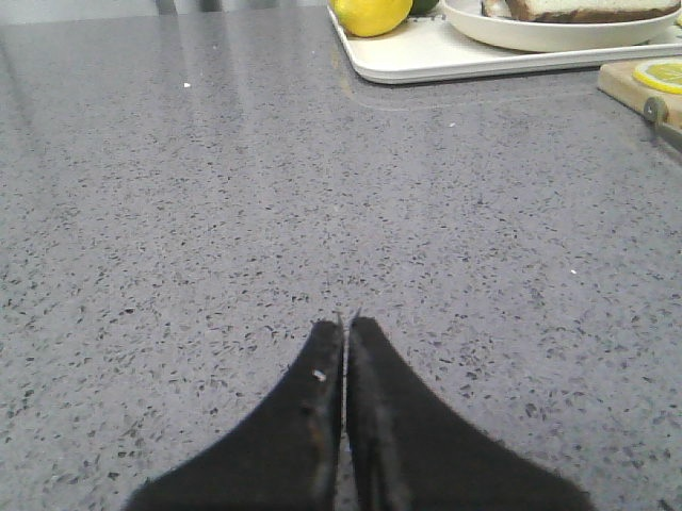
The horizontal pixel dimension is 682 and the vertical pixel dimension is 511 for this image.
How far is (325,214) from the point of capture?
0.814 ft

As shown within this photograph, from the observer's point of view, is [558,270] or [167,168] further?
[167,168]

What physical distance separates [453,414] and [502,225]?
16.7cm

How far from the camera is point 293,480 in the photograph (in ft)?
0.200

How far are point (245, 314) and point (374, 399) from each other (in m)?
0.116

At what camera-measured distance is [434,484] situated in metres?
0.060

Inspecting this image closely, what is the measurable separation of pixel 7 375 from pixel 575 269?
0.207m

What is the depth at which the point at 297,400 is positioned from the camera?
82mm

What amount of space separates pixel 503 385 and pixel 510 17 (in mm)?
385

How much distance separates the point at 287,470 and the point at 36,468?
119 millimetres

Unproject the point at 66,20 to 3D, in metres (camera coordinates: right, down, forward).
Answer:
(-0.336, -0.258, 0.643)

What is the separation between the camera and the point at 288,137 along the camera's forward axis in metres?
0.323

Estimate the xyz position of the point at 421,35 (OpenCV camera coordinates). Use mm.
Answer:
(75, -186, 498)

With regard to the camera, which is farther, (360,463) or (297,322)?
(297,322)

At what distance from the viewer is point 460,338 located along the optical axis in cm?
17.9

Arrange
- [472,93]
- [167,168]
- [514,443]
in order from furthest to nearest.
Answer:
[472,93] → [167,168] → [514,443]

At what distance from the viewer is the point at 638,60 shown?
1.193 feet

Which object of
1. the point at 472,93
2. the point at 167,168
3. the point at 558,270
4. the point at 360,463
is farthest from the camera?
the point at 472,93

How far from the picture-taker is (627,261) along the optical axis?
208 millimetres

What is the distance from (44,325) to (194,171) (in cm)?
12.2

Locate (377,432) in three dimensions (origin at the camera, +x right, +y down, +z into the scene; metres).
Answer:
(0.005, 0.029, 0.077)

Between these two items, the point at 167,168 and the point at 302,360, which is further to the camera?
the point at 167,168

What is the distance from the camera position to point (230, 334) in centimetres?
18.5
